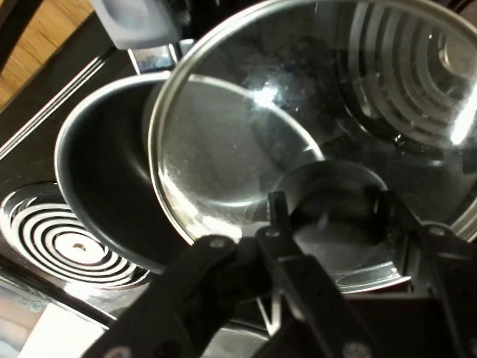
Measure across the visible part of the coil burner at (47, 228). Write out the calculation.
Physical size ≈ 17.0 cm
Opposite edges: (11, 194), (111, 288)
Size in pixels = √((111 - 11)² + (288 - 194)²) = 137 px
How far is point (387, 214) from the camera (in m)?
0.16
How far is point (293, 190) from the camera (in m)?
0.16
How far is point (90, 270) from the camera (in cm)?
45.8
